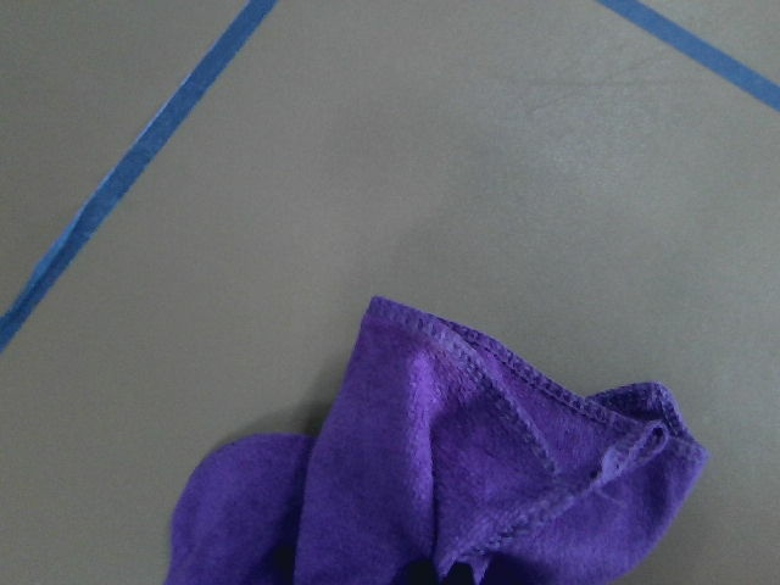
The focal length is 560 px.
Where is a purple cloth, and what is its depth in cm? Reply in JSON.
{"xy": [456, 468], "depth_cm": 17.6}
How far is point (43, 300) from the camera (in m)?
0.210
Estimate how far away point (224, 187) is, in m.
0.219
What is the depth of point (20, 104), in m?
0.221
